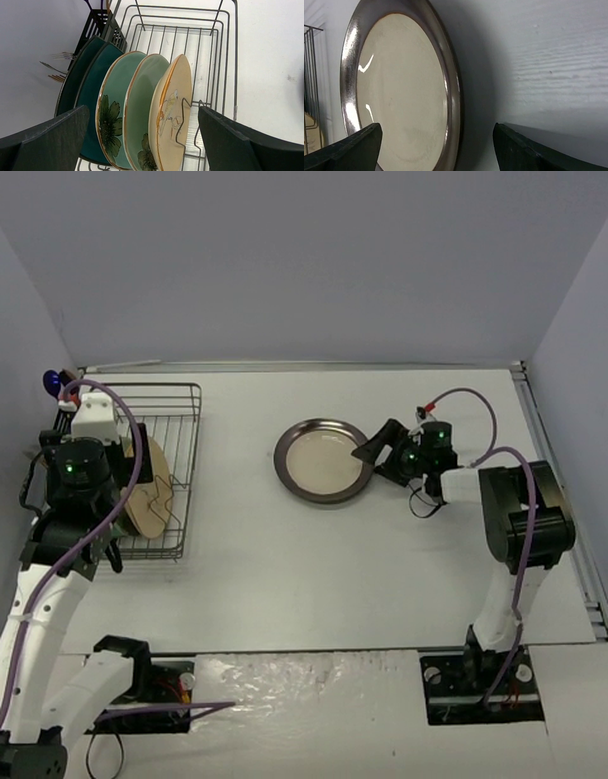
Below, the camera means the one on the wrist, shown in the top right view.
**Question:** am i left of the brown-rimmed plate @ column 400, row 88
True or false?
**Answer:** False.

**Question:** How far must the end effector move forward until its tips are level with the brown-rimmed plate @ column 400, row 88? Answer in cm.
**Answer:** Roughly 6.4 cm.

